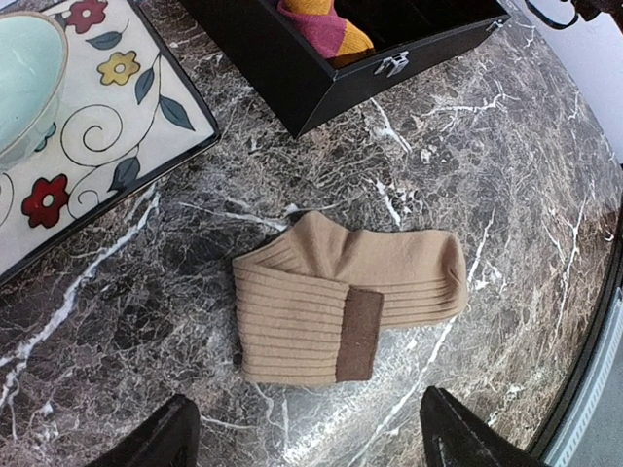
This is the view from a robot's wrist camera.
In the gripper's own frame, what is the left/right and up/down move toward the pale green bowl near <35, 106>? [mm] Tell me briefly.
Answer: You'd move 153 mm to the left and 98 mm up.
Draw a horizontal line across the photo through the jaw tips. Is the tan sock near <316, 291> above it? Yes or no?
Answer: Yes.
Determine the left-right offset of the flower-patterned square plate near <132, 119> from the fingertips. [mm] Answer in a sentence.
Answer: The side-to-side move that centers the gripper on the flower-patterned square plate near <132, 119> is 122 mm to the left.
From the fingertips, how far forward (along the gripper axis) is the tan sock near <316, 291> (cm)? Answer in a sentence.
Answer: For the fingertips to be even with the tan sock near <316, 291>, the arm must advance 12.0 cm.
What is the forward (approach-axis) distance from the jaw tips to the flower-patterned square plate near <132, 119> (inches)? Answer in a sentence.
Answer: The approach depth from the fingertips to the flower-patterned square plate near <132, 119> is about 6.1 in.
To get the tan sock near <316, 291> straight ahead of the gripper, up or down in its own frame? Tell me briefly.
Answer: You'd move down.
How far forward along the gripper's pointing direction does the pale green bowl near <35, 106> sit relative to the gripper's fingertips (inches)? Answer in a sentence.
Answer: Ignoring sideways offset, the pale green bowl near <35, 106> is ahead of the fingertips along the approach axis by 3.5 in.
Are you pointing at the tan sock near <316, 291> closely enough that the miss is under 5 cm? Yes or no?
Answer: yes
